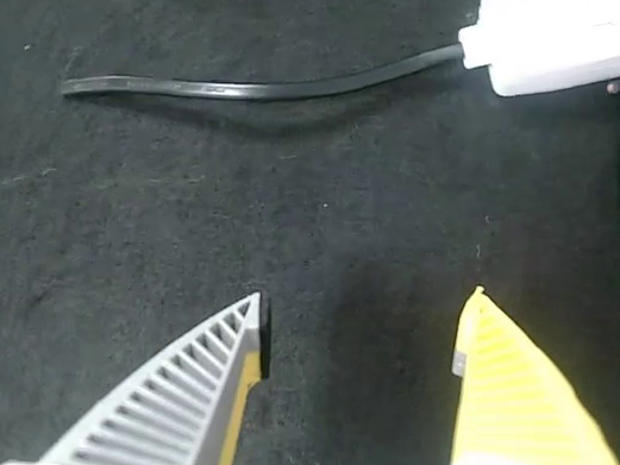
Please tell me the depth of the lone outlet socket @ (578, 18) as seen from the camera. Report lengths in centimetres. 14.7 centimetres.
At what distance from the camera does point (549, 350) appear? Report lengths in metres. 0.154 metres.
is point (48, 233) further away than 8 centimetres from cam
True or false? True.
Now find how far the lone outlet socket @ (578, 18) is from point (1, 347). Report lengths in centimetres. 19.1 centimetres.
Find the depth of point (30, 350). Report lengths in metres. 0.163 metres.
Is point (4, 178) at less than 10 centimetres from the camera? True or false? False.
